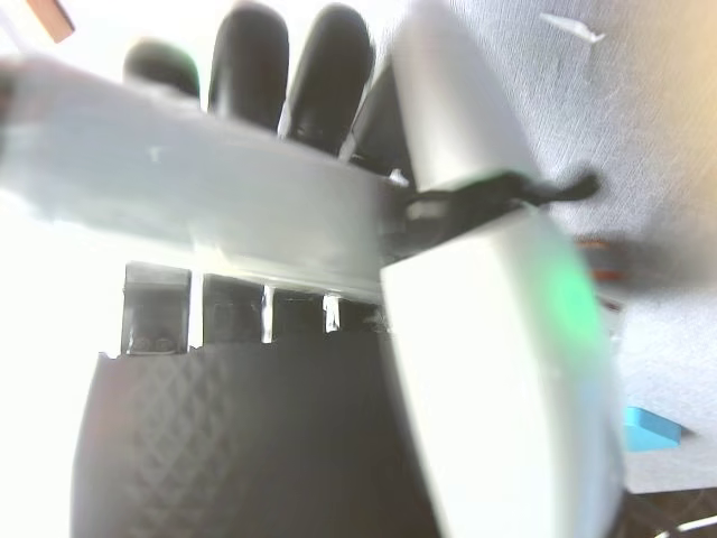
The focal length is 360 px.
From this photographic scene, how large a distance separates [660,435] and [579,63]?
26.2cm

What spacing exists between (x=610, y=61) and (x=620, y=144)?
0.030 meters

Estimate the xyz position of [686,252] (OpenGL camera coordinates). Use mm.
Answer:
(133, 11, -140)

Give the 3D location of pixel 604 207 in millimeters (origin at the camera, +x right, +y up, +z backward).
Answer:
(99, 29, -142)

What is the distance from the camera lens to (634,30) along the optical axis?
0.315 feet

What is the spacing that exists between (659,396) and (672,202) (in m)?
0.164

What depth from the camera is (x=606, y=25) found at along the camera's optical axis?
9.8 centimetres

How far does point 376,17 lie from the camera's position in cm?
12.3

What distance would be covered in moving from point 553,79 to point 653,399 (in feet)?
0.755

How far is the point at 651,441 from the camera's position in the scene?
9.92 inches

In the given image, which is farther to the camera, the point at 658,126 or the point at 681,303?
the point at 681,303

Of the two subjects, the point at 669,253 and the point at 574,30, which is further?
the point at 669,253

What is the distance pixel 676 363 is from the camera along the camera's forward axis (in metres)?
0.194

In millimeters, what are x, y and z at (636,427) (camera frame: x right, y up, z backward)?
(196, -106, -244)

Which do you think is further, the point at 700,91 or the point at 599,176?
the point at 599,176

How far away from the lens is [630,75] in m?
0.105

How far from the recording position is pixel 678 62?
0.319 ft

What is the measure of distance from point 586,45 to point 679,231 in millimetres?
84

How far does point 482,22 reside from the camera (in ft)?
0.364

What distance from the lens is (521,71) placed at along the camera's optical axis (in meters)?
0.117

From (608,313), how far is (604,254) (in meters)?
0.045
